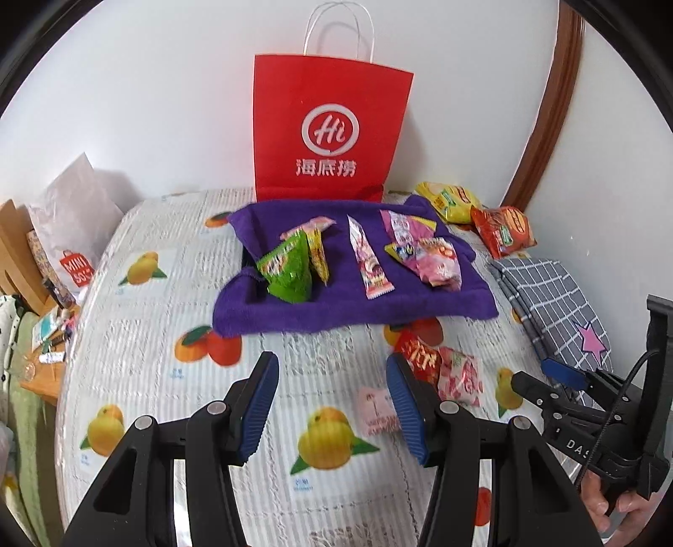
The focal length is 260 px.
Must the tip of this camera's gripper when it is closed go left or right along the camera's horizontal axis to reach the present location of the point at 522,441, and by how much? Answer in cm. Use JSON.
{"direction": "right", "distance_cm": 5.9}

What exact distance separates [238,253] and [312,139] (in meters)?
0.20

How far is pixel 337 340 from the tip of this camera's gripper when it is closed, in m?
0.16

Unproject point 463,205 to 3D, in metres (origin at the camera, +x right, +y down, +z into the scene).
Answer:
(0.280, -0.187, 0.481)

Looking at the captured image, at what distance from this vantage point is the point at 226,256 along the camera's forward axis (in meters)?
0.35

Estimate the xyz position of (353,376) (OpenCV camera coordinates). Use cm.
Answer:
(2.2, 9.0, 26.6)

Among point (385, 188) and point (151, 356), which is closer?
point (151, 356)

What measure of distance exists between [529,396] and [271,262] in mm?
296

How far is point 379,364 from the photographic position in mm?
279

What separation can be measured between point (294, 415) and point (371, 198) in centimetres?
37.2

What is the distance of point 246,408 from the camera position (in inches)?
3.06

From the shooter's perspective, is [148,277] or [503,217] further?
[503,217]

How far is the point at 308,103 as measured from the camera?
287 mm

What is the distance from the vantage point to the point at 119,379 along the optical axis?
21.0 cm

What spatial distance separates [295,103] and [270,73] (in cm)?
5.9

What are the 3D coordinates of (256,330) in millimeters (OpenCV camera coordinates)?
(-83, 42, 274)

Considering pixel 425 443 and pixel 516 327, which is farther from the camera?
pixel 516 327

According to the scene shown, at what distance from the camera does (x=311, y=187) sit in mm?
403

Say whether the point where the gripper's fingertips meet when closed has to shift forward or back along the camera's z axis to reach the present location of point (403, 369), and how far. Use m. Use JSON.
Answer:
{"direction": "back", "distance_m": 0.029}

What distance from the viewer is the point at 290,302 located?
27.2 centimetres

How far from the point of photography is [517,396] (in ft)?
0.86

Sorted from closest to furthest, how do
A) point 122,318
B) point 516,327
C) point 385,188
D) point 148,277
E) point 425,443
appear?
1. point 425,443
2. point 122,318
3. point 148,277
4. point 516,327
5. point 385,188

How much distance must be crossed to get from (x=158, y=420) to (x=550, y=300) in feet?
2.05

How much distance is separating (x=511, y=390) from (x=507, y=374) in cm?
2.5

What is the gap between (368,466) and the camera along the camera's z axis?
0.20 metres

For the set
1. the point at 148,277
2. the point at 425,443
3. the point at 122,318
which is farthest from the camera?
the point at 148,277

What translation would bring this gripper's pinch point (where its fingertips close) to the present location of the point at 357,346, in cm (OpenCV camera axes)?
(2.9, 2.7, 15.7)
